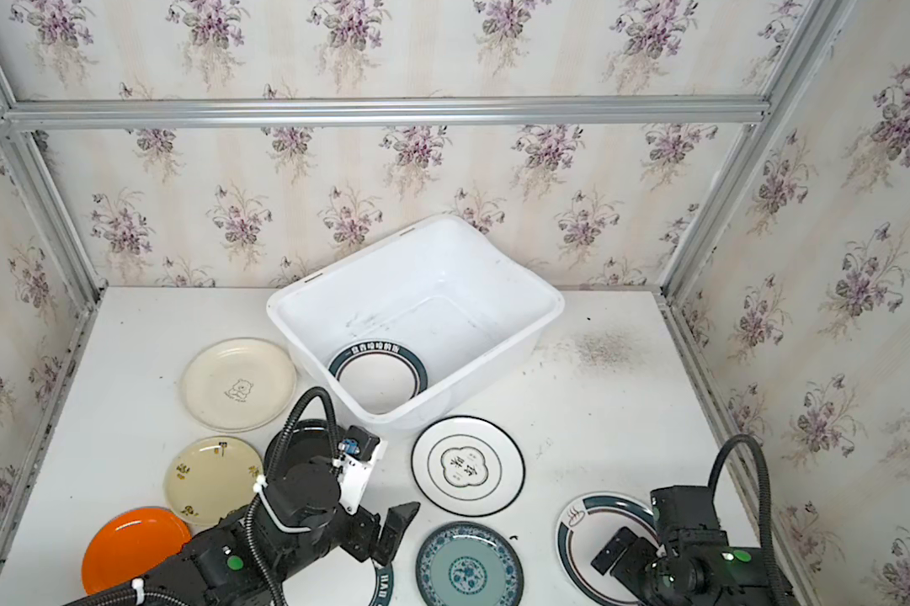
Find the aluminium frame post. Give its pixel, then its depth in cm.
(93, 284), 124.1 cm
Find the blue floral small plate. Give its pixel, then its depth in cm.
(469, 576), 86.4 cm
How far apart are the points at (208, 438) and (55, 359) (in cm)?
37.2
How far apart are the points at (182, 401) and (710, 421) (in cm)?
90.9
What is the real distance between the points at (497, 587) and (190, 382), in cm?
60.5
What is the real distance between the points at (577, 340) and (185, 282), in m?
0.788
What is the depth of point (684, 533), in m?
0.655
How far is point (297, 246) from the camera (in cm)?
121.6
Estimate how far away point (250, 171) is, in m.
1.134
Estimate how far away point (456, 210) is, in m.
1.182
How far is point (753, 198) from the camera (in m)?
1.066
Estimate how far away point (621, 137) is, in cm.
107.0
